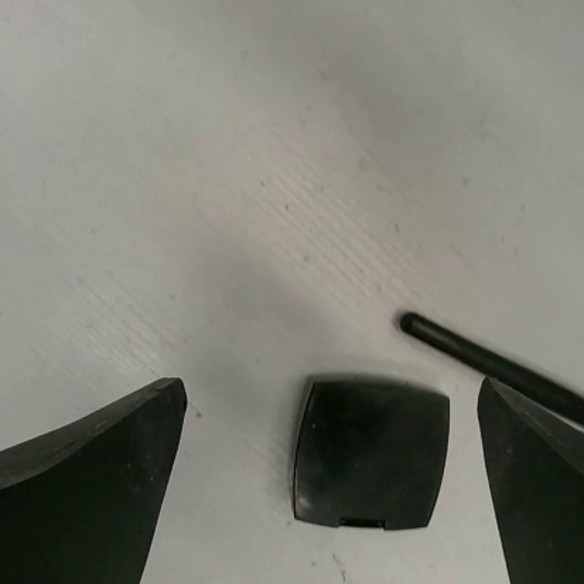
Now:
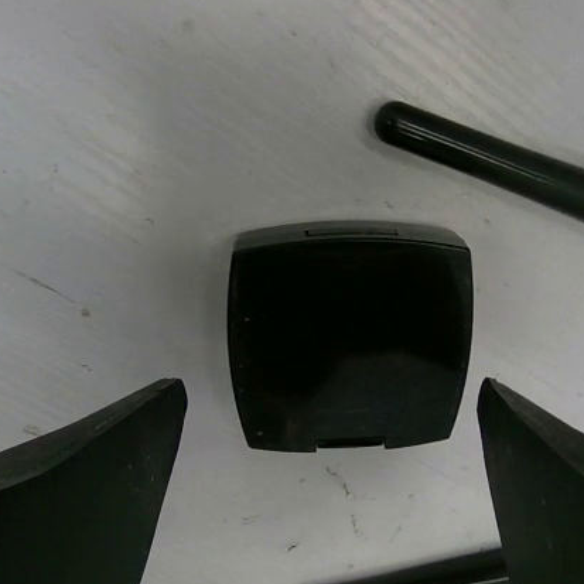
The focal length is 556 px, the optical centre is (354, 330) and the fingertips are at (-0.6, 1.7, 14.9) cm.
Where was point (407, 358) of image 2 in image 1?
[407, 462]
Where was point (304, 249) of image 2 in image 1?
[356, 386]
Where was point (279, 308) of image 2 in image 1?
[335, 420]
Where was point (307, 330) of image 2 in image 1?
[349, 436]
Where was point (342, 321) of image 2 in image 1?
[371, 433]
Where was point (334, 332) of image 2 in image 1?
[365, 439]
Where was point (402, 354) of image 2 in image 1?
[404, 457]
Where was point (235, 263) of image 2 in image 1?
[314, 389]
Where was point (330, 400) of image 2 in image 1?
[354, 487]
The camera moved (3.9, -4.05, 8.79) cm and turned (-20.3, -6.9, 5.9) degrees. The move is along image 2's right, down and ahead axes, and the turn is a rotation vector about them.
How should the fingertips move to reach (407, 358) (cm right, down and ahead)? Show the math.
Same point in image 1: (407, 462)
Lens distortion: small
Corrected for the turn = (407, 462) rotated by (20.3, 6.9, -5.9) degrees = (478, 253)
Shift in y = 253 - 358 = -105 px
Pixels from centre = 253 - 330 = -77 px
Depth = (focal length * move down - pixels from centre * move ahead) / shift = (556 * (-4.05) - (-77) * 8.79) / (-105) = (-2251.8 - (-676.83)) / (-105) = -1574.97 / (-105) = 15.0 cm
Right of the camera = (x - centre x) * depth / focal length = (407 - 354) * 15.0 / 556 = 1.4 cm
Down from the camera = (y - centre y) * depth / focal length = (358 - 330) * 15.0 / 556 = 0.8 cm
From the fingertips = (right, down, depth) - fingertips = (1.4, 0.8, 15.0) - (-0.6, 1.7, 14.9) = (2.0, -0.9, 0.1) cm
Between the fingers? maybe
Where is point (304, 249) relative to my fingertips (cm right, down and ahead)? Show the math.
Same point in image 1: (356, 386)
Lens distortion: small
Corrected for the turn = (356, 386) rotated by (20.3, 6.9, -5.9) degrees = (420, 181)
Shift in x = 420 - 304 = 116 px
Pixels from centre = 420 - 354 = 66 px
Depth = (focal length * move right - pixels from centre * move ahead) / shift = (556 * 3.9 - 66 * 8.79) / 116 = (2168.4 - 580.14) / 116 = 1588.26 / 116 = 13.7 cm
Right of the camera = (x - centre x) * depth / focal length = (304 - 354) * 13.7 / 556 = -1.2 cm
Down from the camera = (y - centre y) * depth / focal length = (249 - 330) * 13.7 / 556 = -2.0 cm
From the fingertips = (right, down, depth) - fingertips = (-1.2, -2.0, 13.7) - (-0.6, 1.7, 14.9) = (-0.6, -3.7, -1.2) cm
Between the fingers? no
